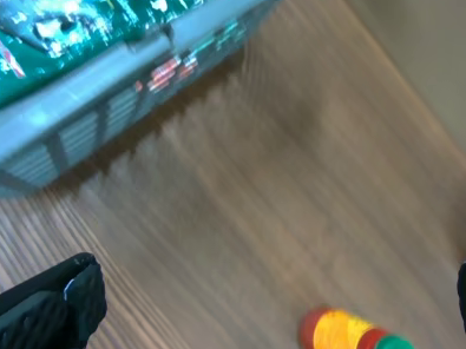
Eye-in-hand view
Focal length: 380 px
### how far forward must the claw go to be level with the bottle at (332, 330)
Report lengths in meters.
0.198 m from the fingertips.

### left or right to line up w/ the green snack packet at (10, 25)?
Easy: left.

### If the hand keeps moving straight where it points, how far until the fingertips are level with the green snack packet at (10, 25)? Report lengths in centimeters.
32.2 cm along the approach axis.

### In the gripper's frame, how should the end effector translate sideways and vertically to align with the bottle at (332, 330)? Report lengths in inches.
Shift 1.8 in right and 11.1 in down.

